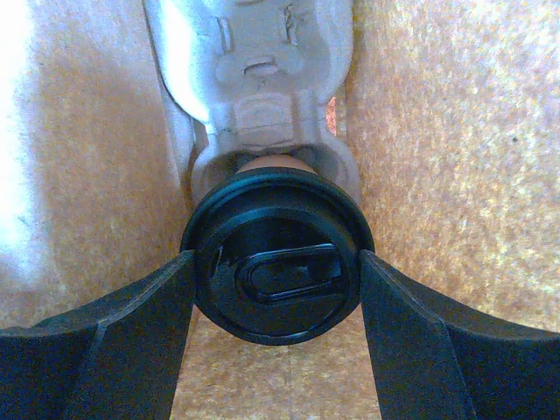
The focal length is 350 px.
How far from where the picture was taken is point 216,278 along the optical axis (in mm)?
97

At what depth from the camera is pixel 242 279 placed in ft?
0.311

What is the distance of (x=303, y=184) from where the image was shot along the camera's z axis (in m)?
0.101

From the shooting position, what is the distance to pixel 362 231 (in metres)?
0.106

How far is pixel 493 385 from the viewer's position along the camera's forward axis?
29 mm

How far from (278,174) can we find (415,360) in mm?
75

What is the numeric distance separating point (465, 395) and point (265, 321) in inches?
2.68

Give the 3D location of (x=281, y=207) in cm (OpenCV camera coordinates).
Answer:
(0.0, -0.2, 9.2)

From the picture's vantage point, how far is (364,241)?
10.6cm

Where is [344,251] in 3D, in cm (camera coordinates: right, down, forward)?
(1.7, 1.0, 9.4)

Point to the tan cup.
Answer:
[267, 164]

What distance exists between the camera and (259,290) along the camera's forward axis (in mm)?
96

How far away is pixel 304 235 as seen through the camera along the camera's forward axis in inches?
3.78
